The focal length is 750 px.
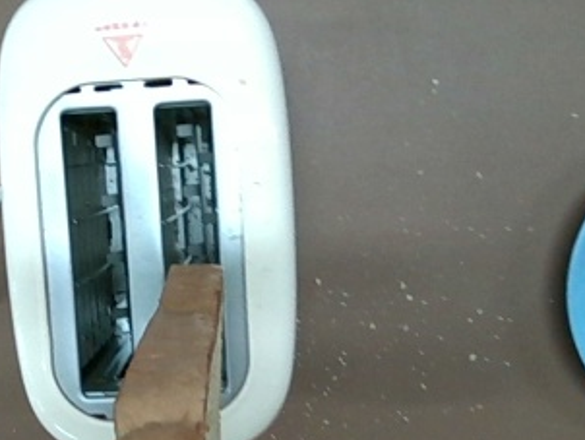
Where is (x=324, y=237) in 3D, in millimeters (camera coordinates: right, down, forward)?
(19, 11, 488)

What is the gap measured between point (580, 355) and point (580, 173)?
11.2 cm

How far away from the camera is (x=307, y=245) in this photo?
488 mm

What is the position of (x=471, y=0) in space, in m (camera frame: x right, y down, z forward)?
(0.109, -0.135, 0.479)

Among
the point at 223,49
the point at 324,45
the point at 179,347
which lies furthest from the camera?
the point at 324,45

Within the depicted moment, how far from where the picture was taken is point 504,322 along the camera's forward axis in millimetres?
499

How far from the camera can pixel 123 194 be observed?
1.064 ft

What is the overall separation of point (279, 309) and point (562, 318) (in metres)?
0.247

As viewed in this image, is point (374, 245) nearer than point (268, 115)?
No

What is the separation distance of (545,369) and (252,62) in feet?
0.997

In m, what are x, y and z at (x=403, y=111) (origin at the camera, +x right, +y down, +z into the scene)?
(0.068, -0.068, 0.483)

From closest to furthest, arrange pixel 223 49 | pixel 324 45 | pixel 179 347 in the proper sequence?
pixel 179 347 → pixel 223 49 → pixel 324 45

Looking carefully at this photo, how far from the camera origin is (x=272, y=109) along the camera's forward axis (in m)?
0.322

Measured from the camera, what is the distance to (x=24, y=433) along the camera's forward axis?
0.490 meters

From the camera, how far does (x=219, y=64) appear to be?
31.6 centimetres

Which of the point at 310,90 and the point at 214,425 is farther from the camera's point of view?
the point at 310,90

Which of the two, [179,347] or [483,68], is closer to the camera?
[179,347]

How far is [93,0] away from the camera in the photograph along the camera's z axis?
0.311m

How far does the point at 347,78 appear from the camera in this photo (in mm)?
479

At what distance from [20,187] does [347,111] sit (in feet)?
0.755

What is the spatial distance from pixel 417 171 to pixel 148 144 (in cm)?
21.7

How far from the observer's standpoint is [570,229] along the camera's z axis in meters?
0.495

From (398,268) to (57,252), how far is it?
24.0 cm
